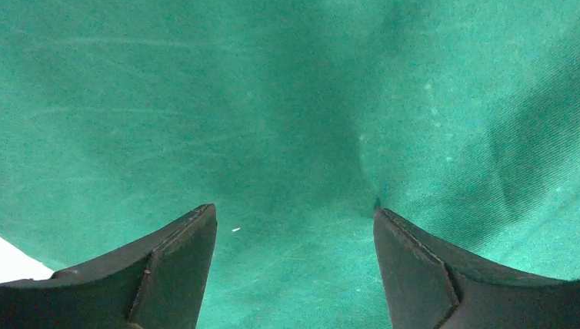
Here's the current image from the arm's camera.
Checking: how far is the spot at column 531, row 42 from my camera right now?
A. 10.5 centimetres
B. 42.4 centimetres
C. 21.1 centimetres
A.

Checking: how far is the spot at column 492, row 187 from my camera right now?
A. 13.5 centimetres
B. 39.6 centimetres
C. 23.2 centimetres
A.

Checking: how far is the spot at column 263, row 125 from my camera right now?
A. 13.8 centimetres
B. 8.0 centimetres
A.

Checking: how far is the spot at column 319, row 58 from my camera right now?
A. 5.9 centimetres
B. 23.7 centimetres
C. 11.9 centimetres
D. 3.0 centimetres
C.

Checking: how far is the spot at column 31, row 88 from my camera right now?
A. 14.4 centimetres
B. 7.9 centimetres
A.

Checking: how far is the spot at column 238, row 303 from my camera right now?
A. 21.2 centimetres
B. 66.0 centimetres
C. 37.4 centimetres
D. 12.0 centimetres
A.

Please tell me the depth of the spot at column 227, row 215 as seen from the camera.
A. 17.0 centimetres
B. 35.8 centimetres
A.

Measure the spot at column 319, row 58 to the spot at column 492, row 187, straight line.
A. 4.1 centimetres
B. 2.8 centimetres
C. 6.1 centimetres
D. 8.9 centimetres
D.

